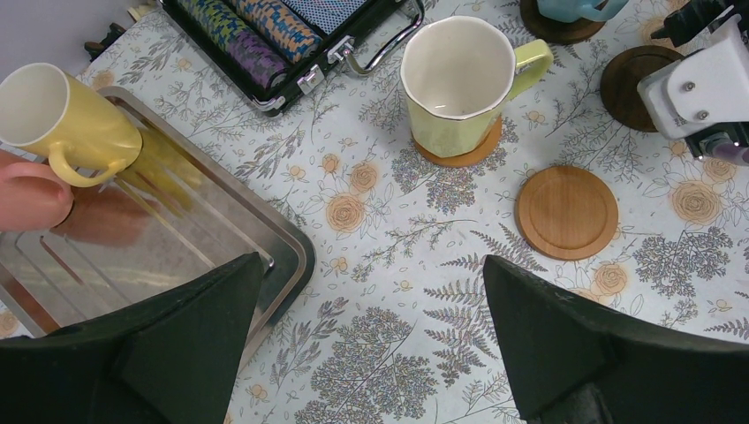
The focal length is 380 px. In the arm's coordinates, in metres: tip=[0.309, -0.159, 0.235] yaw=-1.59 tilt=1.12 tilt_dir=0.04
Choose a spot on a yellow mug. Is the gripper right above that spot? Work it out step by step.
Yellow mug: at (61, 123)
Going straight down, the gripper lands at: (404, 290)
Error right in the picture ≈ -0.290 m
Error up in the picture ≈ 0.139 m
Picture right, in the arm's axes = (cos(yaw), sin(yaw)) = (cos(-1.59), sin(-1.59)) = (-0.019, -1.000)
Picture up, in the arm's axes = (-sin(yaw), cos(yaw)) = (1.000, -0.019)
Move = error right · picture right + error up · picture up = -0.290 · (-0.019, -1.000) + 0.139 · (1.000, -0.019) = (0.145, 0.287) m
New position = tip + move = (0.309, -0.159) + (0.145, 0.287) = (0.454, 0.128) m
Distance to move = √(0.145² + 0.287²) = 0.322 m
Lined up (within 0.02 m)? 0.322 ≥ 0.02, so no
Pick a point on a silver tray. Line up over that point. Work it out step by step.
Silver tray: at (157, 225)
Going straight down, the gripper lands at: (404, 290)
Error right in the picture ≈ -0.265 m
Error up in the picture ≈ 0.070 m
Picture right, in the arm's axes = (cos(yaw), sin(yaw)) = (cos(-1.59), sin(-1.59)) = (-0.019, -1.000)
Picture up, in the arm's axes = (-sin(yaw), cos(yaw)) = (1.000, -0.019)
Move = error right · picture right + error up · picture up = -0.265 · (-0.019, -1.000) + 0.070 · (1.000, -0.019) = (0.075, 0.264) m
New position = tip + move = (0.309, -0.159) + (0.075, 0.264) = (0.384, 0.105) m
Distance to move = √(0.075² + 0.264²) = 0.274 m
Lined up before the move (within 0.02 m)? 0.274 ≥ 0.02, so no
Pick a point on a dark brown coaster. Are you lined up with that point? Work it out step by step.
Dark brown coaster: at (643, 59)
Going straight down, the gripper lands at: (404, 290)
Error right in the picture ≈ 0.241 m
Error up in the picture ≈ 0.220 m
Picture right, in the arm's axes = (cos(yaw), sin(yaw)) = (cos(-1.59), sin(-1.59)) = (-0.019, -1.000)
Picture up, in the arm's axes = (-sin(yaw), cos(yaw)) = (1.000, -0.019)
Move = error right · picture right + error up · picture up = 0.241 · (-0.019, -1.000) + 0.220 · (1.000, -0.019) = (0.215, -0.245) m
New position = tip + move = (0.309, -0.159) + (0.215, -0.245) = (0.524, -0.404) m
Distance to move = √(0.215² + (-0.245)²) = 0.326 m
Lined up (within 0.02 m)? 0.326 ≥ 0.02, so no
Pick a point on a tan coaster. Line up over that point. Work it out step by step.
Tan coaster: at (568, 209)
Going straight down, the gripper lands at: (404, 290)
Error right in the picture ≈ 0.155 m
Error up in the picture ≈ 0.072 m
Picture right, in the arm's axes = (cos(yaw), sin(yaw)) = (cos(-1.59), sin(-1.59)) = (-0.019, -1.000)
Picture up, in the arm's axes = (-sin(yaw), cos(yaw)) = (1.000, -0.019)
Move = error right · picture right + error up · picture up = 0.155 · (-0.019, -1.000) + 0.072 · (1.000, -0.019) = (0.069, -0.156) m
New position = tip + move = (0.309, -0.159) + (0.069, -0.156) = (0.378, -0.315) m
Distance to move = √(0.069² + (-0.156)²) = 0.171 m
Lined up before the move (within 0.02 m)? 0.171 ≥ 0.02, so no
